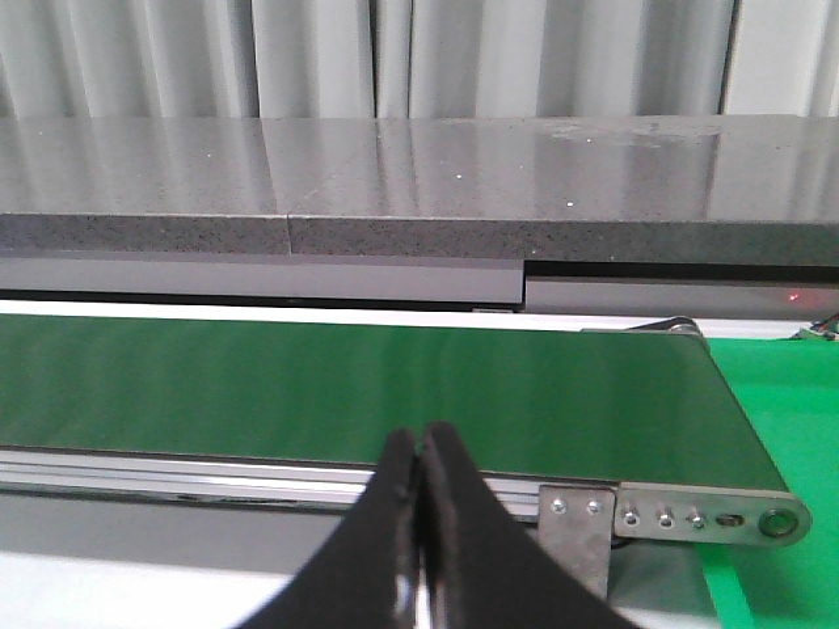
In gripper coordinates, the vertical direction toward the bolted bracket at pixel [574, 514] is down.
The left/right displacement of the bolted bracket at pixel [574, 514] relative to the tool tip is 7.1 cm right.
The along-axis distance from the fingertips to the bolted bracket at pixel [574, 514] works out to 14.4 cm.
